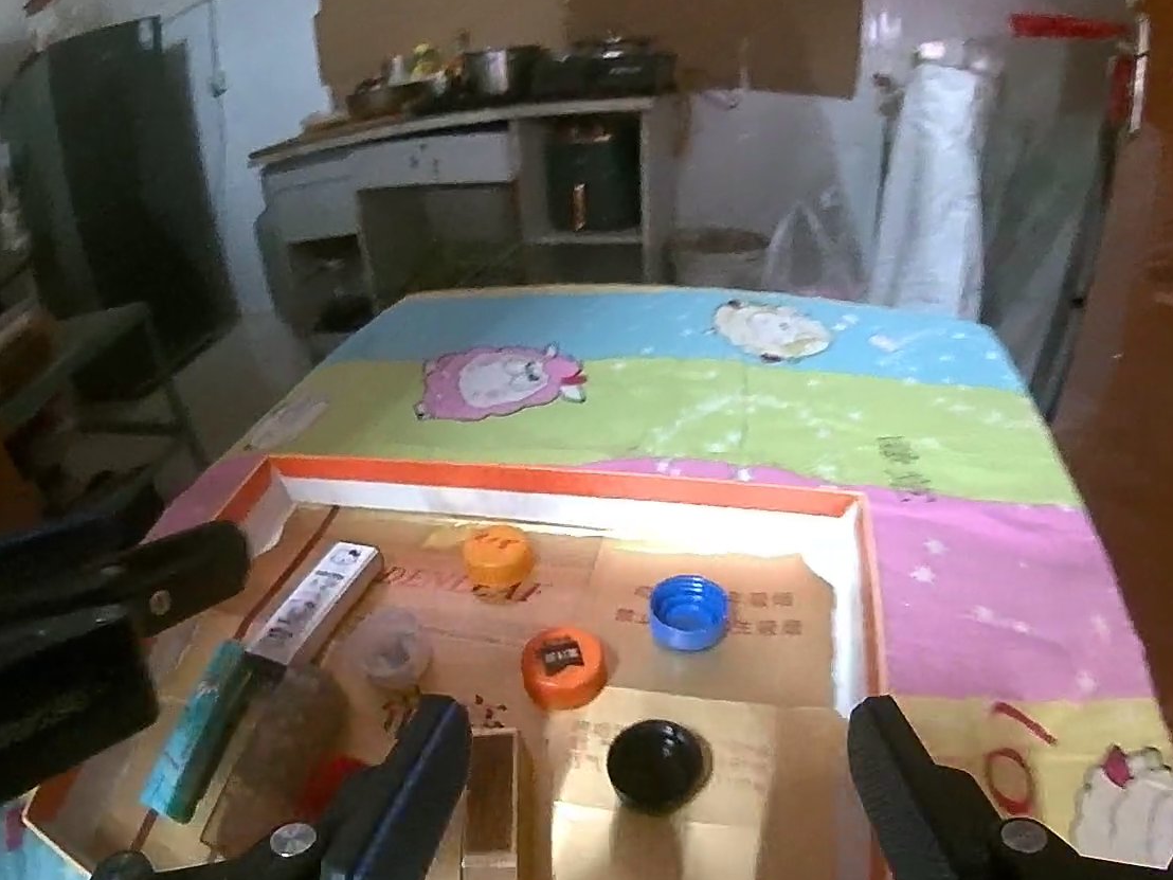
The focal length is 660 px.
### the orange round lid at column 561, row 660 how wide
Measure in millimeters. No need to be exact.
29 mm

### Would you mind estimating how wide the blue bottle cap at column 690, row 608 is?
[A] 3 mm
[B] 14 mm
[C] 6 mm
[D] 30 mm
D

